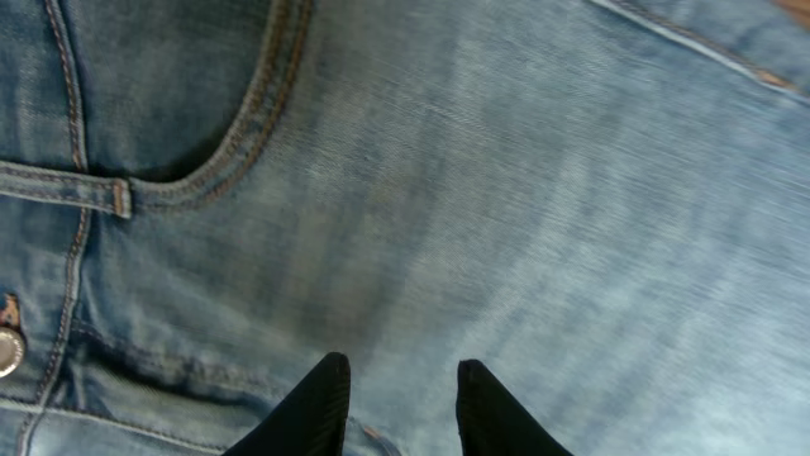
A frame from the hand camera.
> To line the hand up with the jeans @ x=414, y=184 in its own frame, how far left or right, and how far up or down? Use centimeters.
Right by 0.4 centimeters, up by 2.3 centimeters.
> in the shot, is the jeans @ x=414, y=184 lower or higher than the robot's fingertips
Higher.
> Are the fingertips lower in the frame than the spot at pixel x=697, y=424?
No.
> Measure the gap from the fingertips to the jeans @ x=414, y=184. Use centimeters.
Roughly 6.8 centimeters.
